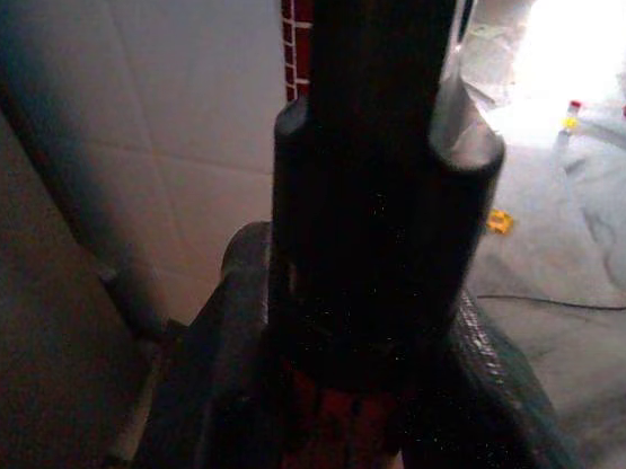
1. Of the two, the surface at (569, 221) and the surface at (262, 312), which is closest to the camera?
surface at (262, 312)
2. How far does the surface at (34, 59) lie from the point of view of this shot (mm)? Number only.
502
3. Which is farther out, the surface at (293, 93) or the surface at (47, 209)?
surface at (47, 209)
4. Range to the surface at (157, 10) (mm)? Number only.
407
